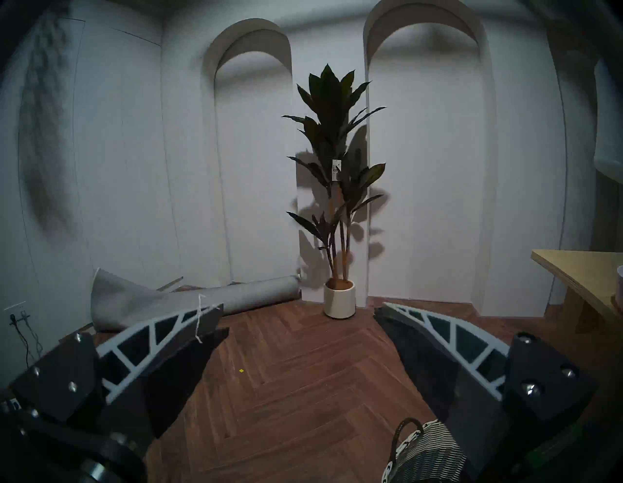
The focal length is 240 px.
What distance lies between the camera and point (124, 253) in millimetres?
1650

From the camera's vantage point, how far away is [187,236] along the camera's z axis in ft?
6.960

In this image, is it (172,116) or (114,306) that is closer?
(114,306)

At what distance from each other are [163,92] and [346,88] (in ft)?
5.423

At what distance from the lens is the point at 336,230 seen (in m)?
1.627

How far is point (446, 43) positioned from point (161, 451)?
2.669 meters

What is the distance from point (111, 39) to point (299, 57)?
1431 millimetres

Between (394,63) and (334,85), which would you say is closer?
(334,85)

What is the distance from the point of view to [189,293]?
1.714m

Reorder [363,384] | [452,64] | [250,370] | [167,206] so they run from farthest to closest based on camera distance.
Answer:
[167,206]
[452,64]
[250,370]
[363,384]

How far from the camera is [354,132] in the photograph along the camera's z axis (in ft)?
4.861

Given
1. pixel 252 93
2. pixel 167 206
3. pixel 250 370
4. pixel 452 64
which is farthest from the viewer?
pixel 167 206

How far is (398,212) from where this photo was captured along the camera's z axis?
1.695 meters

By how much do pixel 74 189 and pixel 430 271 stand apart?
2.515 m

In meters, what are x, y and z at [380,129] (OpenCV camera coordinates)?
(0.520, -0.777, 1.608)

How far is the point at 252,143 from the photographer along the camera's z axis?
1914mm

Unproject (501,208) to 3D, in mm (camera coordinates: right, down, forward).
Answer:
(1201, -195, 1310)

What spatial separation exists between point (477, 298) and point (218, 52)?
2.785m

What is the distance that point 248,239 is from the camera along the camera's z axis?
84.13 inches

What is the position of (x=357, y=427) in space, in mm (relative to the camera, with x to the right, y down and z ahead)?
(196, 716, 815)

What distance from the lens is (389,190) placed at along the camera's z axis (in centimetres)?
168.4

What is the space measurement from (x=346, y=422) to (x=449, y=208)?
1.453 metres
